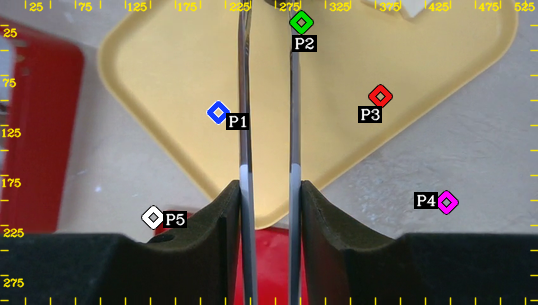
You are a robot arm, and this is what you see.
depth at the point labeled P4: 28.0 centimeters
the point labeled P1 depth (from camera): 25.3 centimeters
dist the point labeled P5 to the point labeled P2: 23.4 centimeters
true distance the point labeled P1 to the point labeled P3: 14.8 centimeters
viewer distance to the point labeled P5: 28.2 centimeters
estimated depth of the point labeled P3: 24.9 centimeters
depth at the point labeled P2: 23.3 centimeters
